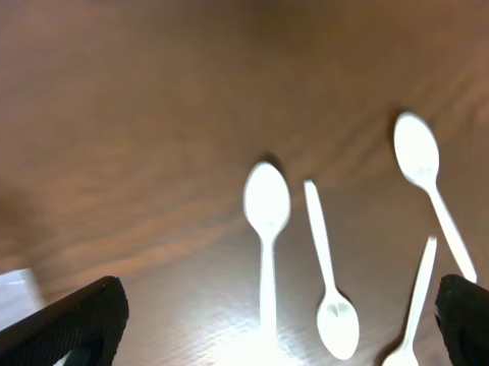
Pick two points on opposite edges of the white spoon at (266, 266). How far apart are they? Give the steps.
True size ≈ 17.0 cm
Edges: (266, 163), (266, 345)
Apparent size = 345 − 163 = 182 px
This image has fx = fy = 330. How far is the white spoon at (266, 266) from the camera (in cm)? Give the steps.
Depth = focal length × true size / apparent size = 330 × 17.0 / 182 = 30.8 cm
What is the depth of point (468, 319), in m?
0.080
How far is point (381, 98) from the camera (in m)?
0.304
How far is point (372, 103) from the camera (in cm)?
30.4
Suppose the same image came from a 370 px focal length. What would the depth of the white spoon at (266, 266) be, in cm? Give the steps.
Depth = focal length × true size / apparent size = 370 × 17.0 / 182 = 34.6 cm
